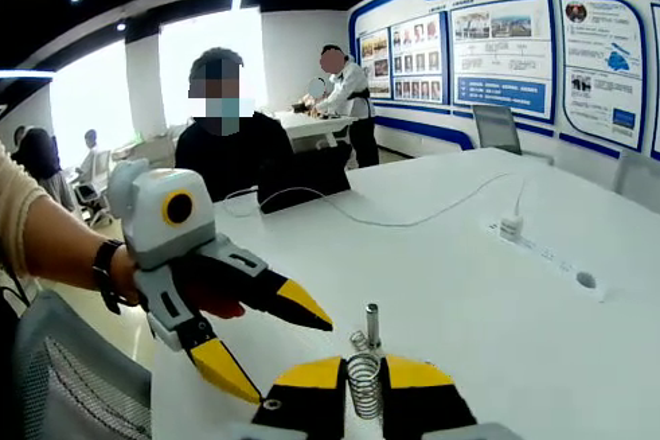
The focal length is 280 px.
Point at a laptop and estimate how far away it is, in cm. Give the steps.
Pixel: (315, 170)
Endpoints: (257, 190), (344, 165)
Span in the image = sqrt((344 - 257)^2 + (190 - 165)^2) = 91 px
Real span ≈ 21.4 cm
Depth = focal length * real span / span in the image = 280 * 21.4 / 91 = 65.8 cm
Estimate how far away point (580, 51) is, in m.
1.291
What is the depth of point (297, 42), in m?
3.850
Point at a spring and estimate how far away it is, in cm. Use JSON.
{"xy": [363, 368], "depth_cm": 11.3}
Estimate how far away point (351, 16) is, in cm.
388.6
